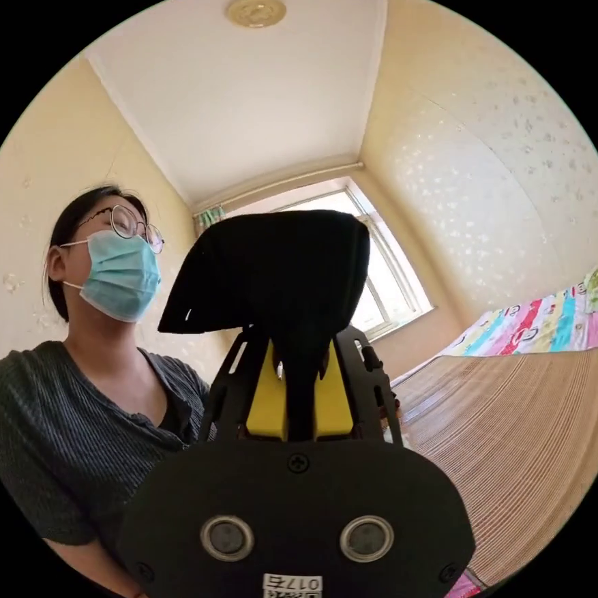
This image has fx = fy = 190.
The distance from the camera to the surface at [324, 158] is 2.26 meters.
Looking through the camera, the surface at [287, 202] is about 2.57 meters away.
Of the surface at [269, 149] and the surface at [268, 178], the one with the larger depth is the surface at [268, 178].
